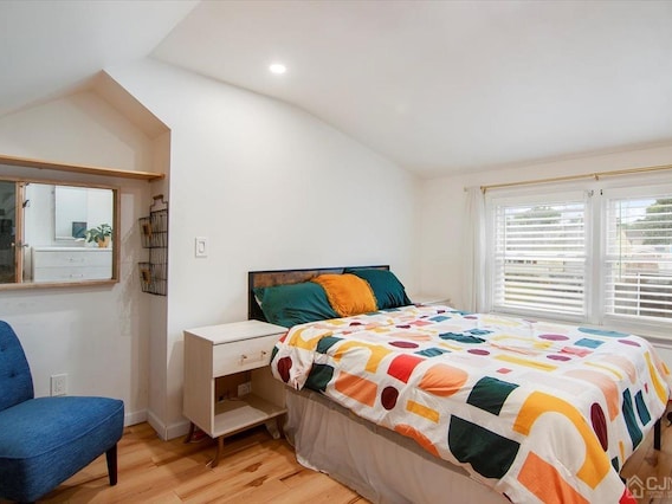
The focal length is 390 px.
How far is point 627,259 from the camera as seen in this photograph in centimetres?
315

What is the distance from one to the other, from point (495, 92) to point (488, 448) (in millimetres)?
2258

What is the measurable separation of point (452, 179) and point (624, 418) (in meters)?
2.93

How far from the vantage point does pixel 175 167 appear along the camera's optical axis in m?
2.53

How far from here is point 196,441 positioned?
2.44 meters

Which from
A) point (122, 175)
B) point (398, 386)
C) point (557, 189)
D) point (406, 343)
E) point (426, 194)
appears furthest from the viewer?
point (426, 194)

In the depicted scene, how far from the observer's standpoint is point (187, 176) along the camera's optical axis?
8.46 ft

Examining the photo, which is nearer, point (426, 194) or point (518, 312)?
point (518, 312)

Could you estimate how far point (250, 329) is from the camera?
8.33 feet

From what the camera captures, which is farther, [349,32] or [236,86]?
[236,86]

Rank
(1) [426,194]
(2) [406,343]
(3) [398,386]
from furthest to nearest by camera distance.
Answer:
(1) [426,194], (2) [406,343], (3) [398,386]

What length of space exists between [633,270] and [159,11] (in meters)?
3.67

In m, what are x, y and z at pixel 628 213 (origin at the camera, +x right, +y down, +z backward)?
(2.33, -0.31, -3.14)

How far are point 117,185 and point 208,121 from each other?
2.44 feet

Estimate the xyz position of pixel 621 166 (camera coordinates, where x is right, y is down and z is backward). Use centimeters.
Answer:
(227, -68, -315)

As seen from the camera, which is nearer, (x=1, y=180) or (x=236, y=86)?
(x=1, y=180)

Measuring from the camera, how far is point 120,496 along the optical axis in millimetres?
1884

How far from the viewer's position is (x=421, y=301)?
12.7 ft

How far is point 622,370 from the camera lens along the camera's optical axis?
179 cm

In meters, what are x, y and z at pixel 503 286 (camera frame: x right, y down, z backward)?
(1.65, 0.35, -3.89)

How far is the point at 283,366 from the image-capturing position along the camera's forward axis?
233cm

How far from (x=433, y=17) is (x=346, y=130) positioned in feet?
5.14

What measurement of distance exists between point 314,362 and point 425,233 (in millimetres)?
2644
